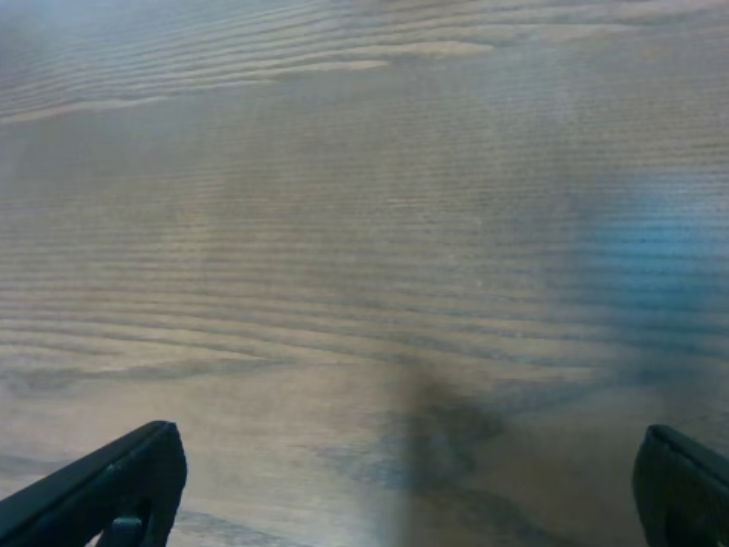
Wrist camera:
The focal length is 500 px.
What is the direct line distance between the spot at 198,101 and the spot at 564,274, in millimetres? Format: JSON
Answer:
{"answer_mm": 264}
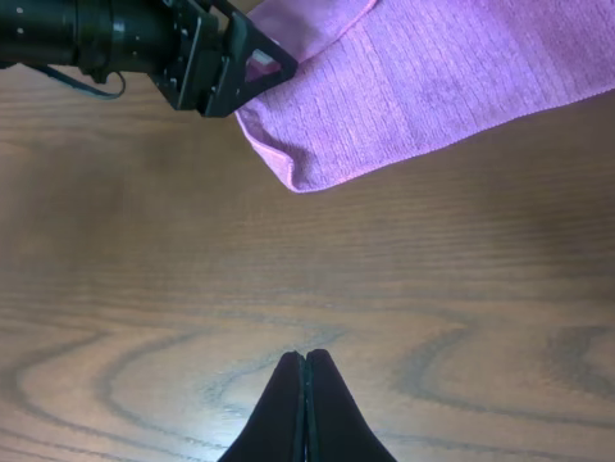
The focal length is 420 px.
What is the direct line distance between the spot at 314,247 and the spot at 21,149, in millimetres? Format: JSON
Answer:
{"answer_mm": 330}
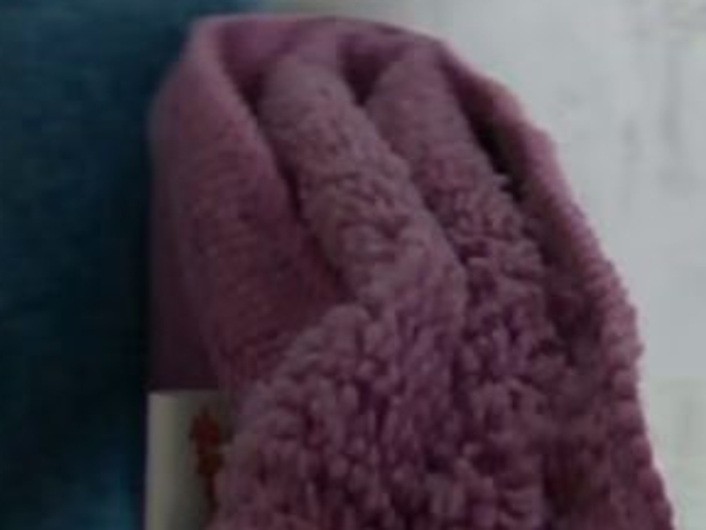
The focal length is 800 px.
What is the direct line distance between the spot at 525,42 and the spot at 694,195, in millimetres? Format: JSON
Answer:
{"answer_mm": 58}
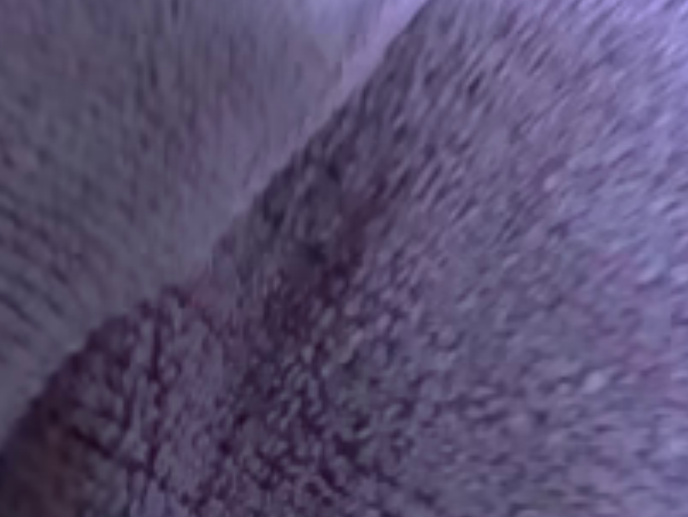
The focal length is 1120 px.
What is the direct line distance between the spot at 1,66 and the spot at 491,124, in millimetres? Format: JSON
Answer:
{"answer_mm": 49}
